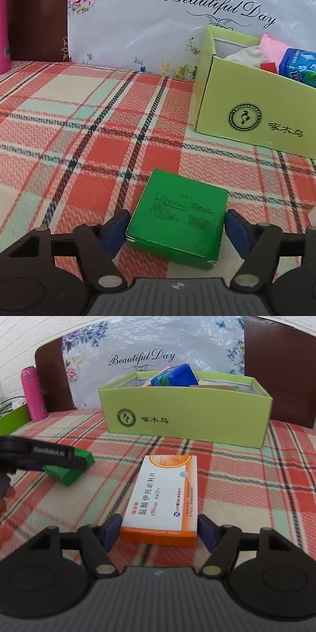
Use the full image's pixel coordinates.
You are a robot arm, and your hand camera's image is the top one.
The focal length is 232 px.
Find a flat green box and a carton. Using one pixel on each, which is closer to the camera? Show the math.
Flat green box: pixel (181, 215), depth ≈ 14.8 cm
Carton: pixel (290, 115), depth ≈ 21.7 cm
Compare the depths: 14.8 < 21.7
Closer to the camera: flat green box
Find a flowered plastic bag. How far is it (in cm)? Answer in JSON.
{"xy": [181, 9], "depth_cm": 29.3}
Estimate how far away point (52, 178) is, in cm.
17.2
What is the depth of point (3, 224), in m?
0.131
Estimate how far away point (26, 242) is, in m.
0.073
